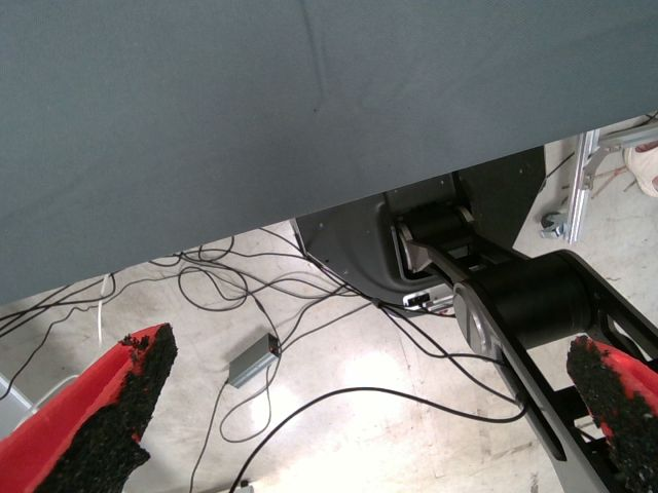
Tell me how far it is between the surface at (313, 363) and the surface at (74, 151).
A: 38 in
B: 58 in
B
Tell me how far it is between the surface at (319, 48) and the surface at (123, 431).
A: 4 in
B: 2 in
C: 16 in
D: 8 in
D
Tell me how far it is between the surface at (175, 272) and the surface at (103, 266).
A: 96 in
B: 43 in
C: 64 in
B
I'd like the distance from the camera to the surface at (74, 151).
A: 5 in
B: 2 in
C: 9 in
C
Is the surface at (103, 266) more than 5 in from where the picture was taken?
A: No
B: Yes
B
I'm trying to figure out if the surface at (378, 453) or the surface at (313, 363) is closer to the camera. Which?
A: the surface at (313, 363)
B: the surface at (378, 453)
A
What's the depth to the surface at (175, 272)?
A: 31 in
B: 83 in
C: 51 in
C
